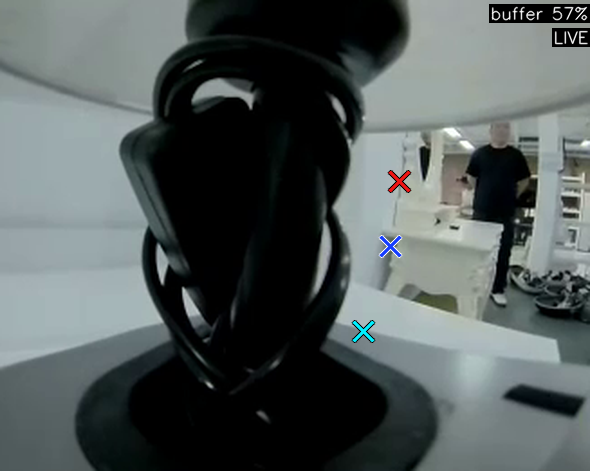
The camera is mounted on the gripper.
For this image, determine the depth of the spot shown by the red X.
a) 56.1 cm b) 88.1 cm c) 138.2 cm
c) 138.2 cm
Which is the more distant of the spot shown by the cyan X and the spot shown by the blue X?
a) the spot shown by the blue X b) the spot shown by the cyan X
a) the spot shown by the blue X
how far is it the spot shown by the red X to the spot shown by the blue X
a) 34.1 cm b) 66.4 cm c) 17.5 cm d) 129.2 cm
a) 34.1 cm
